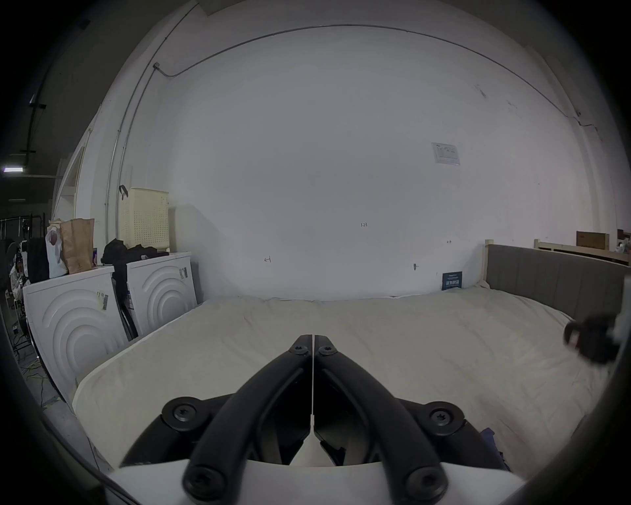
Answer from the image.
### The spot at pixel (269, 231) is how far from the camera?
120.3 centimetres, roughly.

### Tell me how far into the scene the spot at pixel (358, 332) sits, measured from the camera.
69.5 centimetres or so.

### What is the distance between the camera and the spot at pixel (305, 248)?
About 118.3 centimetres.

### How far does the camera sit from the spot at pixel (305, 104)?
107.7 centimetres, roughly.

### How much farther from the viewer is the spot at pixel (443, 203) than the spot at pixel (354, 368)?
97.2 centimetres behind.

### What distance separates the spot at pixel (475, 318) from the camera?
The spot at pixel (475, 318) sits about 60.7 centimetres away.

